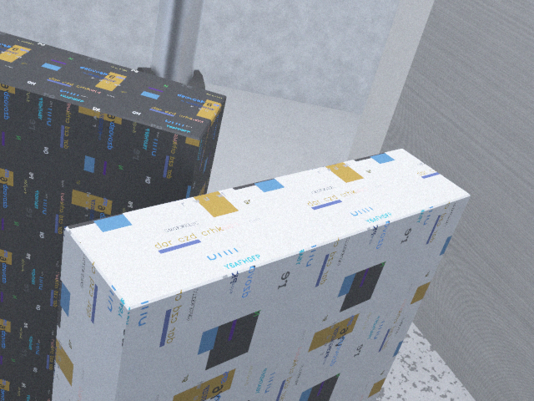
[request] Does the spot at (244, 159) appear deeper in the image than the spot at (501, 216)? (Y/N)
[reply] Y
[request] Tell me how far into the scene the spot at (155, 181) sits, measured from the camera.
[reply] 12.4 inches
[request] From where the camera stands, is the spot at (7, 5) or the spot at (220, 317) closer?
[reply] the spot at (220, 317)
